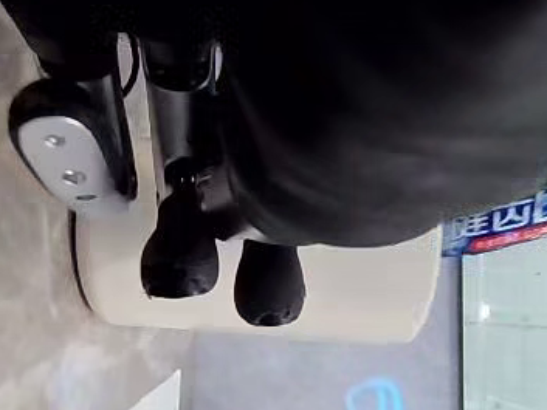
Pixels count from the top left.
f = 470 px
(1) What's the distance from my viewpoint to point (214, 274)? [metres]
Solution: approx. 0.114 m
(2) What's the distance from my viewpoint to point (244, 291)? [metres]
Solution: approx. 0.115 m
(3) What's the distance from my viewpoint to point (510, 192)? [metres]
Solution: approx. 0.066 m
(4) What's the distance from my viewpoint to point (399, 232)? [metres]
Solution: approx. 0.079 m
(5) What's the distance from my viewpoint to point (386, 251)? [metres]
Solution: approx. 0.167 m
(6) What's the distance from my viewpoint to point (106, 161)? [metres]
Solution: approx. 0.105 m
